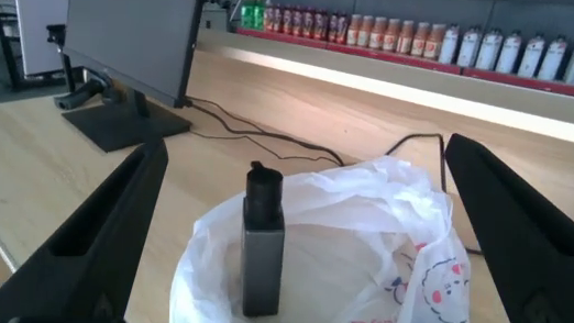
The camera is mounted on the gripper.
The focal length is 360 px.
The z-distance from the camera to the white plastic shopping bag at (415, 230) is 397 mm.
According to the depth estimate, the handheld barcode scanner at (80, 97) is 777 mm from the camera.
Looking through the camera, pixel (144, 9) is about 569 mm away.
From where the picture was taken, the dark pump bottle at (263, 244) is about 294 mm away.
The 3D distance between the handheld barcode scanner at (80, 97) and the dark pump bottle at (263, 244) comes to 678 mm.
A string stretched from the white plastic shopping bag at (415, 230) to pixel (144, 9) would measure 513 mm.
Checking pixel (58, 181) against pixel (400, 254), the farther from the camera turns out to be pixel (58, 181).
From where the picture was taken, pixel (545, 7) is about 1654 mm away.
